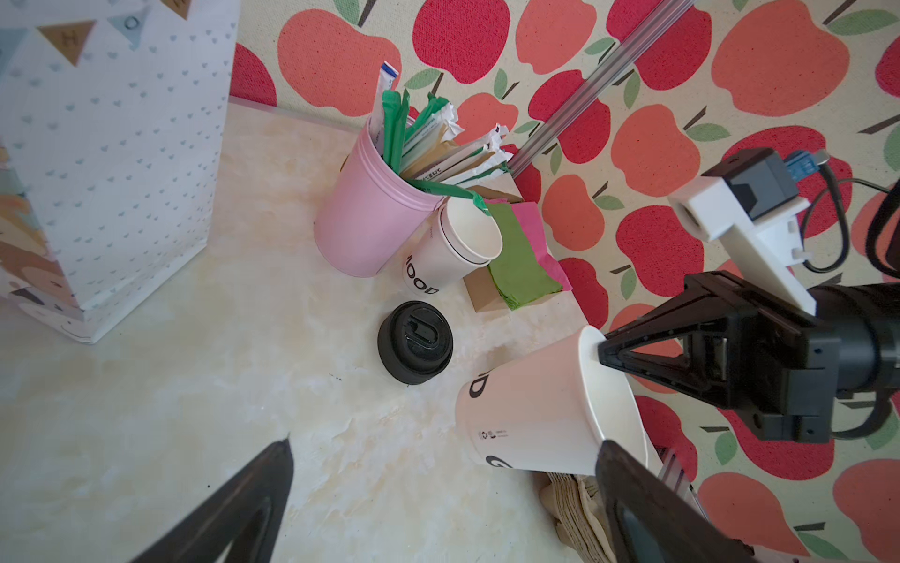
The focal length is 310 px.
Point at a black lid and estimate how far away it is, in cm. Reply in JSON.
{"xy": [414, 333], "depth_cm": 36.5}
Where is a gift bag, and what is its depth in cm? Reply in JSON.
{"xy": [117, 73], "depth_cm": 12.9}
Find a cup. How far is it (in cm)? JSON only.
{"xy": [539, 411], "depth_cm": 22.0}
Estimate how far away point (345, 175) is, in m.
0.325
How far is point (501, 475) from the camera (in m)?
0.396
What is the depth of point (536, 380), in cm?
22.8
